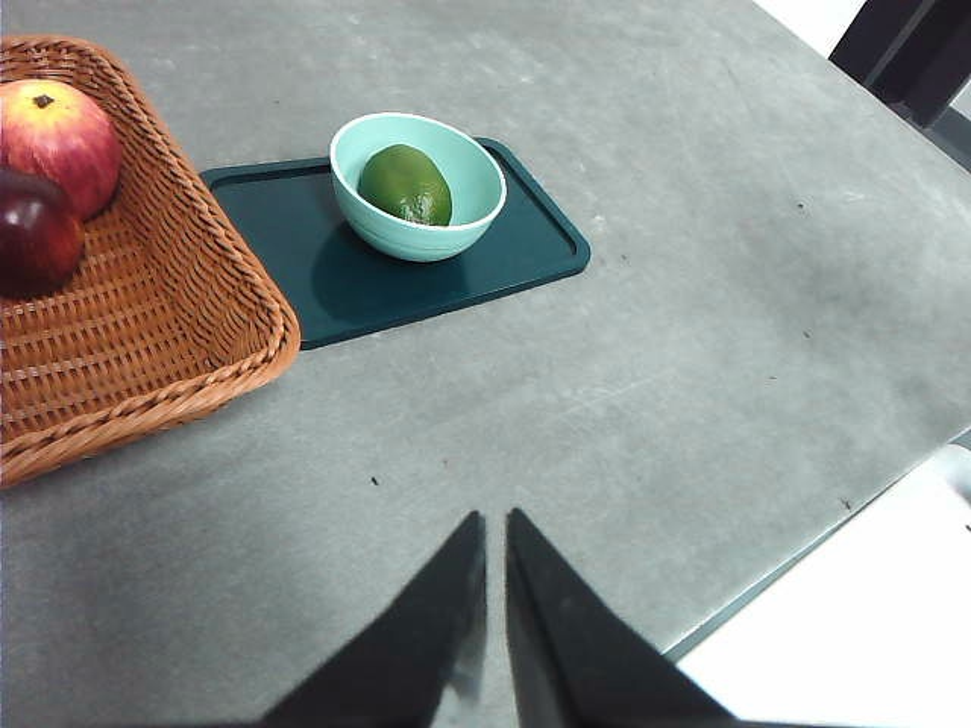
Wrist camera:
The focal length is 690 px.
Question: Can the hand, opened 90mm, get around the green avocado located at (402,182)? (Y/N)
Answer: Y

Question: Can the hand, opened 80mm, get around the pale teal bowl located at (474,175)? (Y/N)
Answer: N

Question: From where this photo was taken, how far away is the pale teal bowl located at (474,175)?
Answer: It's 501mm away.

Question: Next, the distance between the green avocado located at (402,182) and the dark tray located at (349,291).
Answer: Around 81mm, point to point.

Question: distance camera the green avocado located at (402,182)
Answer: It's 459mm away.

